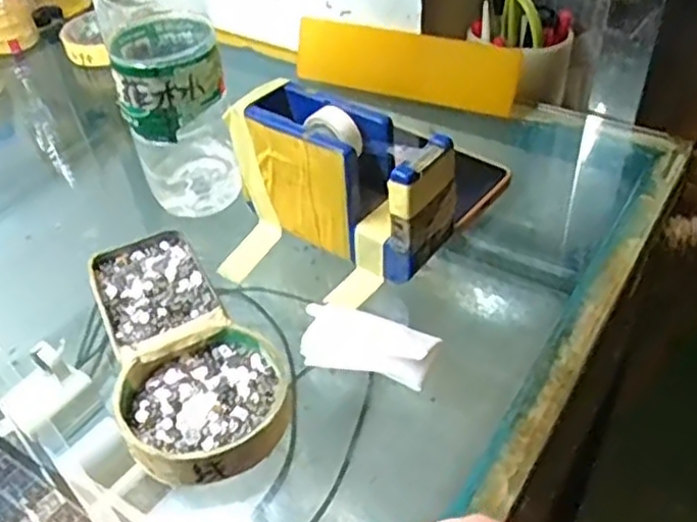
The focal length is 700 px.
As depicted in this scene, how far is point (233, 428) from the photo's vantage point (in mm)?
334

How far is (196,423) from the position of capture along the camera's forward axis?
33.6cm

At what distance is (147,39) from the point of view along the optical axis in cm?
44.3

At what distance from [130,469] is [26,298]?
41.8 centimetres

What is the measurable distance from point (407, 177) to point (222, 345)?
132 millimetres

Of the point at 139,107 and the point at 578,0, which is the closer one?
the point at 139,107

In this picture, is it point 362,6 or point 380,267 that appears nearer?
point 380,267

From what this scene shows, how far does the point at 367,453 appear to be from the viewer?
0.537 m

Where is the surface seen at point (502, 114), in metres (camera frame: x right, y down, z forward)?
(0.121, -0.115, 0.554)

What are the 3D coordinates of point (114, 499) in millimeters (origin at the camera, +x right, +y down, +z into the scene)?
(-107, 110, 322)

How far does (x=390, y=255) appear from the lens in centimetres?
39.6

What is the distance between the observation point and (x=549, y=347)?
1.247 ft

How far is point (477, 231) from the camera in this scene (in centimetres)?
69.3

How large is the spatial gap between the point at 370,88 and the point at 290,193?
21.0cm

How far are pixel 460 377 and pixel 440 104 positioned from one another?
222 mm

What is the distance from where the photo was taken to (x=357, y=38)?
22.80 inches

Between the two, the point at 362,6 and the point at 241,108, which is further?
the point at 362,6

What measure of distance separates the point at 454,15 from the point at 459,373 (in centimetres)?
29.3

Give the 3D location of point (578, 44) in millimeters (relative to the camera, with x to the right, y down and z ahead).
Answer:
(188, -177, 576)

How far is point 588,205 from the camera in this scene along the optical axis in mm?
592

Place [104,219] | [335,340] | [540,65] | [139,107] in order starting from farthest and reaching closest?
[104,219] > [540,65] > [139,107] > [335,340]

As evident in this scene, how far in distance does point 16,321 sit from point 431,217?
460 millimetres

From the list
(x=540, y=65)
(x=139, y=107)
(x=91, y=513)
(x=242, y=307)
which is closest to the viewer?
(x=91, y=513)
